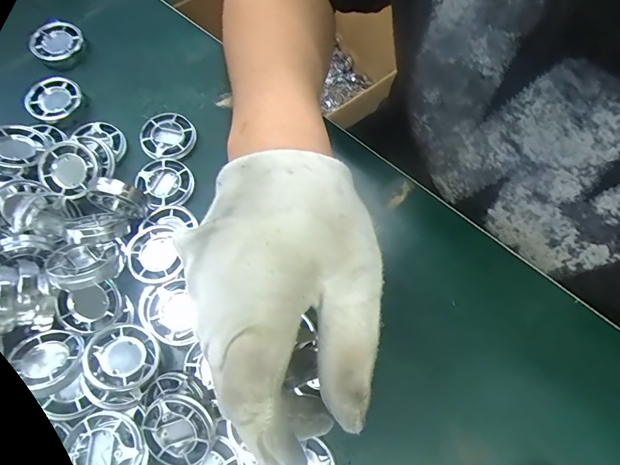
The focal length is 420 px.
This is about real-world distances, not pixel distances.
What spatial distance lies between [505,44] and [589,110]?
0.215 feet

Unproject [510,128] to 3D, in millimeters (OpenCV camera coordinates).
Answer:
(144, -75, 303)

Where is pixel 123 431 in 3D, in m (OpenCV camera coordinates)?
(-0.097, 0.104, 0.219)

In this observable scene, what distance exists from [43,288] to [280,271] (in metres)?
0.167

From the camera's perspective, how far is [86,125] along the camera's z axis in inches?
12.03

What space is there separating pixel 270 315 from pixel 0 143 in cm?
24.7

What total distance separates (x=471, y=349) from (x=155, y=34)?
1.197 ft

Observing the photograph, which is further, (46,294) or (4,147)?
(4,147)

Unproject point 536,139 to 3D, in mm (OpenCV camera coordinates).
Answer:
(159, -65, 294)

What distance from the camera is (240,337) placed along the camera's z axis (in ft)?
0.493

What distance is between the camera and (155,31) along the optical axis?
1.241 feet

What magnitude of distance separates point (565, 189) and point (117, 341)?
31.1 cm

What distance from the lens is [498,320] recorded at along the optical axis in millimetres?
274

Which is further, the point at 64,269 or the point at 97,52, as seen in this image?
the point at 97,52

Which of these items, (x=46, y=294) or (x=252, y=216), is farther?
(x=46, y=294)

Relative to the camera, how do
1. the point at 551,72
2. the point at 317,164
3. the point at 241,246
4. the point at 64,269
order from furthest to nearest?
the point at 551,72 → the point at 64,269 → the point at 317,164 → the point at 241,246

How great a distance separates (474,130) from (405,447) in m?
0.226

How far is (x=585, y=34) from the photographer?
0.222 m

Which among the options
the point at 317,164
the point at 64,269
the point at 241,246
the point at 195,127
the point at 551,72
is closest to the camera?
the point at 241,246

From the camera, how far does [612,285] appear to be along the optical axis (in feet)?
1.002

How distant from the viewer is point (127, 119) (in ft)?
1.063

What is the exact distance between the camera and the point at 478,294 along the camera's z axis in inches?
10.95

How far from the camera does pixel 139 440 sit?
218mm
